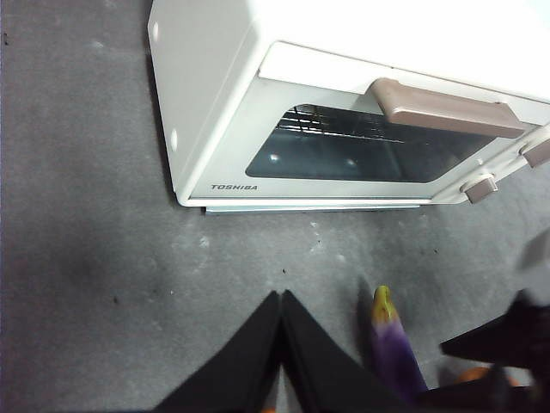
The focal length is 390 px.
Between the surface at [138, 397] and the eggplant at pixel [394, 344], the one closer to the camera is the surface at [138, 397].
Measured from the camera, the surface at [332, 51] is 20.4 cm away.
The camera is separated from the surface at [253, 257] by 35.9 cm.
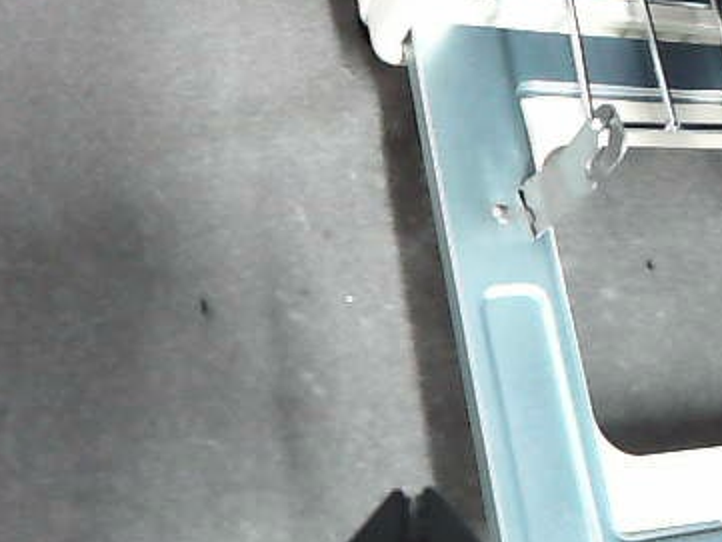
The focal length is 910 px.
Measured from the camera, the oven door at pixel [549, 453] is 21.6 cm away.
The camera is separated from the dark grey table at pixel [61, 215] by 24.6 cm.
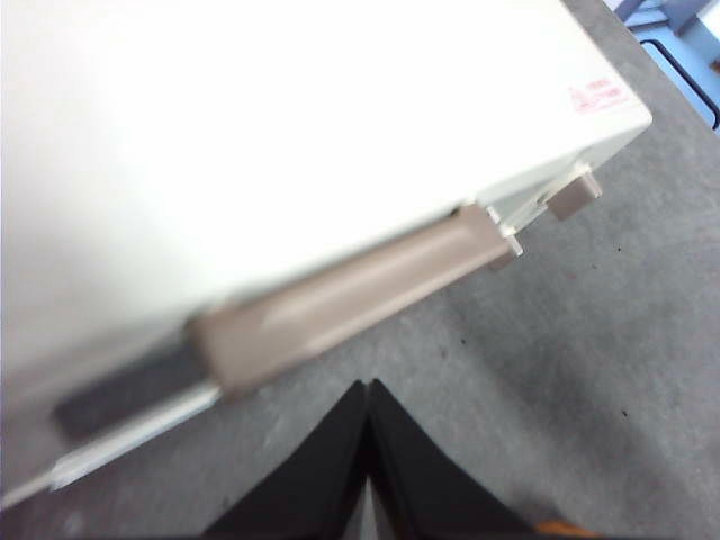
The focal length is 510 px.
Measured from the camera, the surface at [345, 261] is 18.6 cm away.
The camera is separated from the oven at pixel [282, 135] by 17.6 cm.
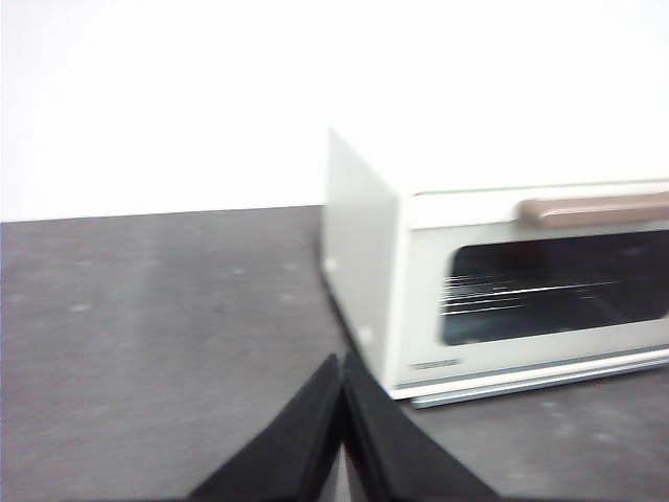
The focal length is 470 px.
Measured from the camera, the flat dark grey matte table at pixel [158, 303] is 52.4 cm away.
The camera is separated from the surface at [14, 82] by 60.9 cm.
